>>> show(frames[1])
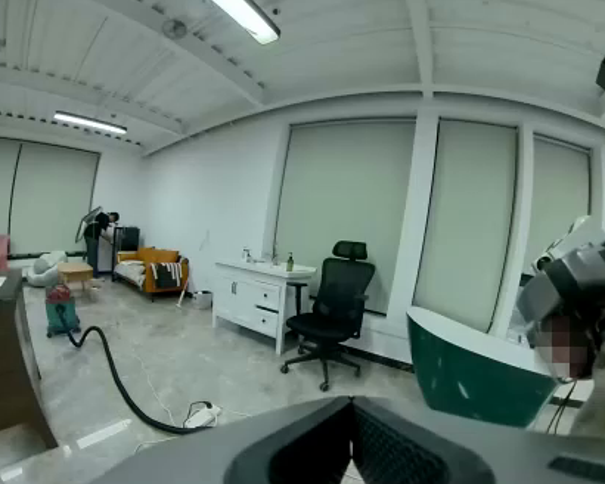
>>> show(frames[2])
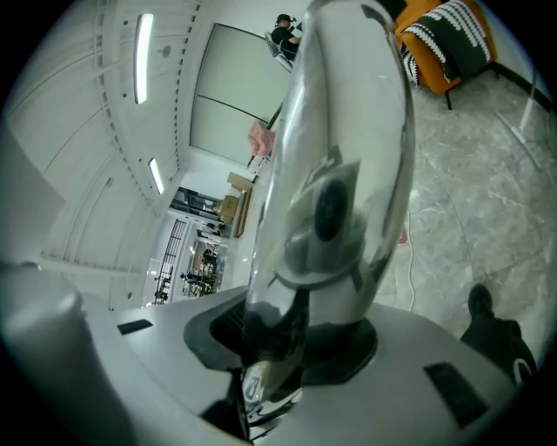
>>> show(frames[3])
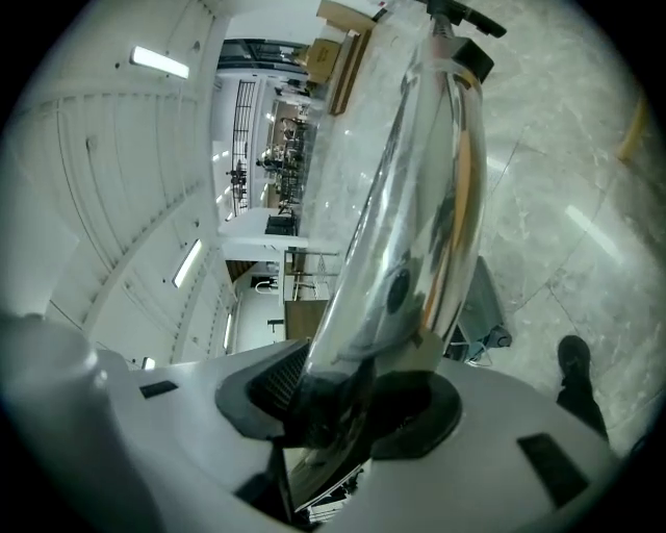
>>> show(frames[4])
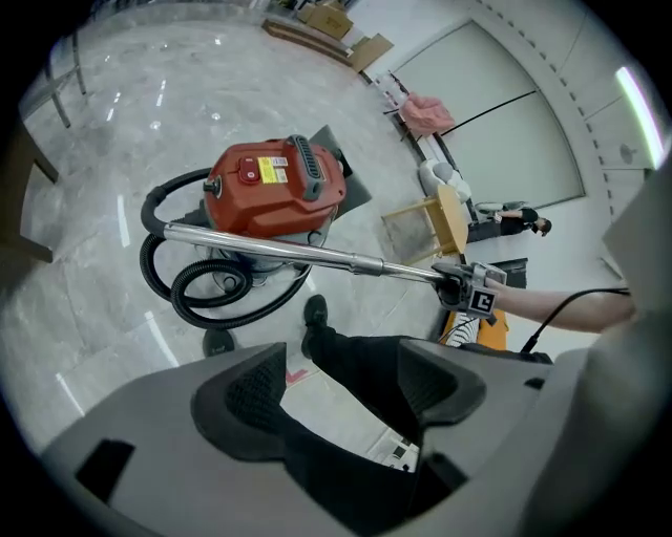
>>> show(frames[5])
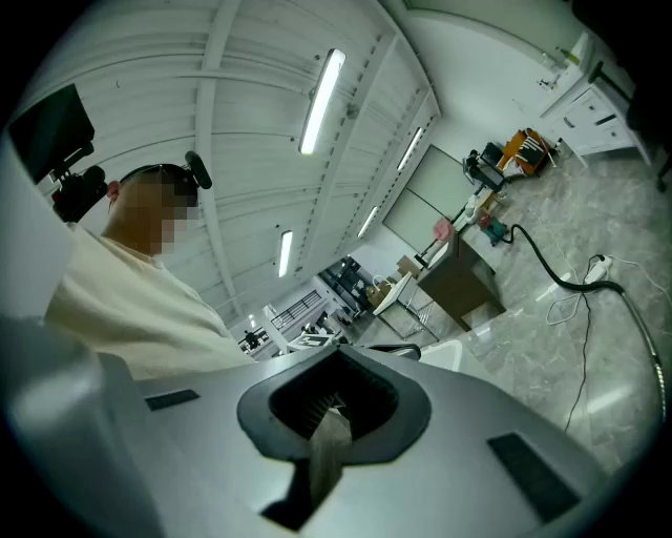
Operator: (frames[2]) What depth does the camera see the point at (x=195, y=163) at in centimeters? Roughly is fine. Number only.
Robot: 400
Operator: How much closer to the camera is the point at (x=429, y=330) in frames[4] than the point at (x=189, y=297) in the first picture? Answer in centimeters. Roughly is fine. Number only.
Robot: 215
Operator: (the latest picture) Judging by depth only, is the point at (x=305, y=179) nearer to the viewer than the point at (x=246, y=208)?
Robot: No.
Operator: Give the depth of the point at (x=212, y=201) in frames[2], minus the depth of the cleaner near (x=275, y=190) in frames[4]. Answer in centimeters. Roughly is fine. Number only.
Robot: 647
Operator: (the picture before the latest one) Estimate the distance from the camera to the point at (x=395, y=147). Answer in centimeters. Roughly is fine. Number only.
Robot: 174
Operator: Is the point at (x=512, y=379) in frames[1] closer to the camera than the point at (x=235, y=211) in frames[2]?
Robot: Yes.
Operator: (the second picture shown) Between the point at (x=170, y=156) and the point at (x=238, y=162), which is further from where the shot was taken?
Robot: point at (x=238, y=162)
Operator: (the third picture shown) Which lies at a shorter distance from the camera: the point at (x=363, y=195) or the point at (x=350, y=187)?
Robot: point at (x=363, y=195)
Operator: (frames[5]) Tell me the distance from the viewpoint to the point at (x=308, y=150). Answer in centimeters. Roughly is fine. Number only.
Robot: 156
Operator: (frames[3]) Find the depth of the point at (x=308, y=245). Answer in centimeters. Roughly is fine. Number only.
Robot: 451
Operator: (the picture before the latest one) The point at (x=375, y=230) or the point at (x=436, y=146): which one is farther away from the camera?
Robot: point at (x=436, y=146)
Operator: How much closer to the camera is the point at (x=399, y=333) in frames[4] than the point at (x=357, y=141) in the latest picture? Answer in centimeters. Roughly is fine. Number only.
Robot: 138
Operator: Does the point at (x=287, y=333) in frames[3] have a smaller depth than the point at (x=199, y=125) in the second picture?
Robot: Yes.
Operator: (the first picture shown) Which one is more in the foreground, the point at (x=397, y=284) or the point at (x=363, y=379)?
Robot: point at (x=363, y=379)
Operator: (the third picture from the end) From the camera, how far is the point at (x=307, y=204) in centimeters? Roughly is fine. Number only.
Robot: 398
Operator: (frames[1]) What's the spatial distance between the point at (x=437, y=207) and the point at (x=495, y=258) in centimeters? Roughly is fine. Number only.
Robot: 71
